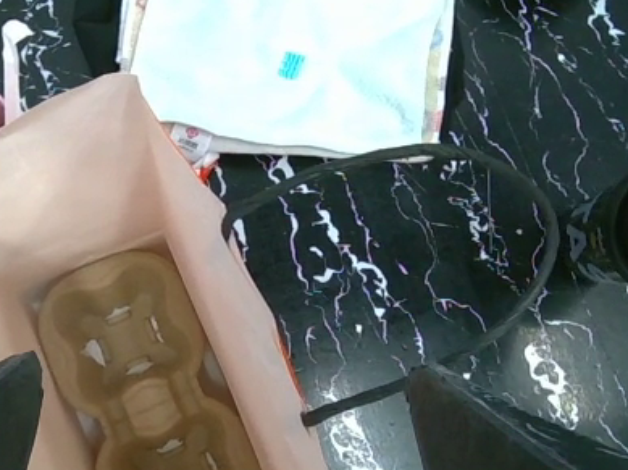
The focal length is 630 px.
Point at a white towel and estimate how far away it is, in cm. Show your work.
Pixel: (296, 12)
Endpoints: (141, 27), (439, 27)
Size in pixels = 439 - 141 = 298 px
Physical size ~ 22.9 cm
Distance = focal length * physical size / size in pixels = 630 * 22.9 / 298 = 48.4 cm
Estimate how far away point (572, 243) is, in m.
0.486
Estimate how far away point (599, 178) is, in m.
0.518
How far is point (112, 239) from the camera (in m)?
0.414
